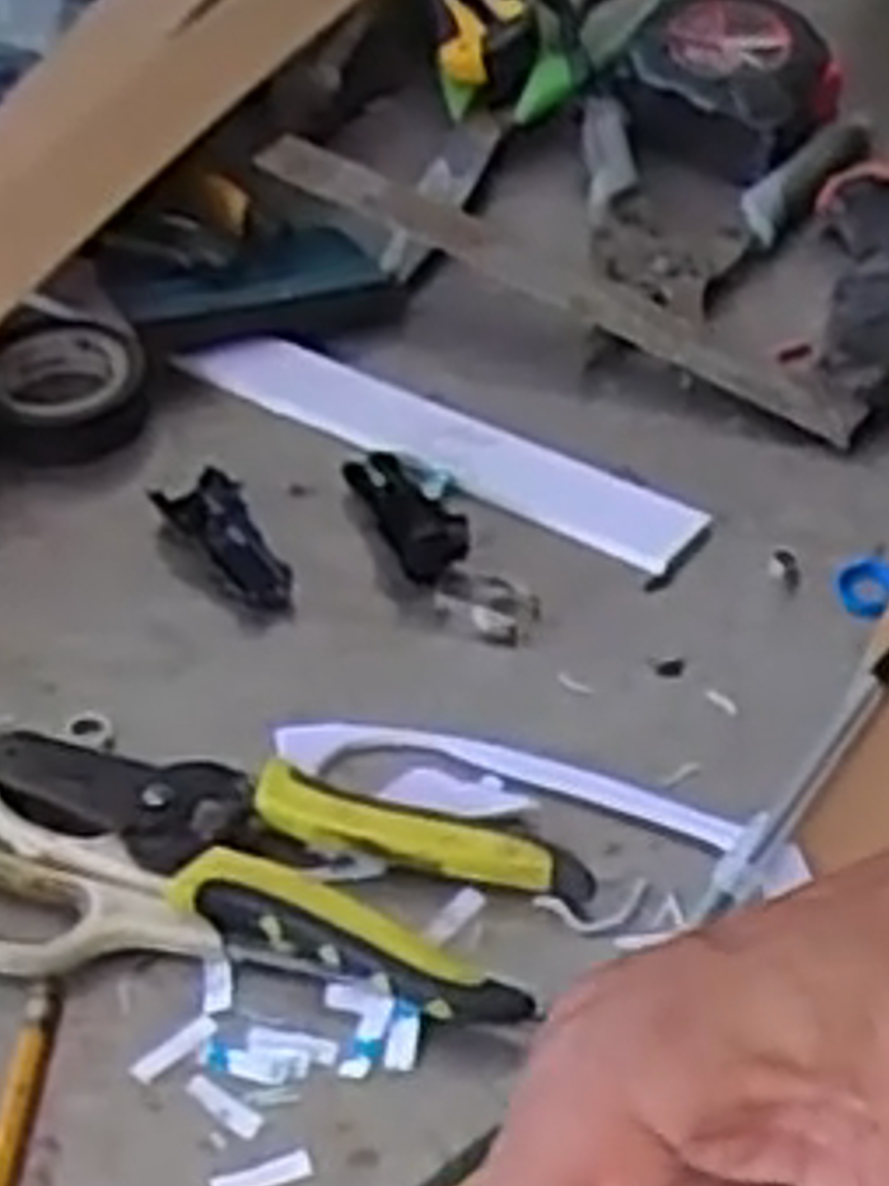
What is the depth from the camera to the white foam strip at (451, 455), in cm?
72.2
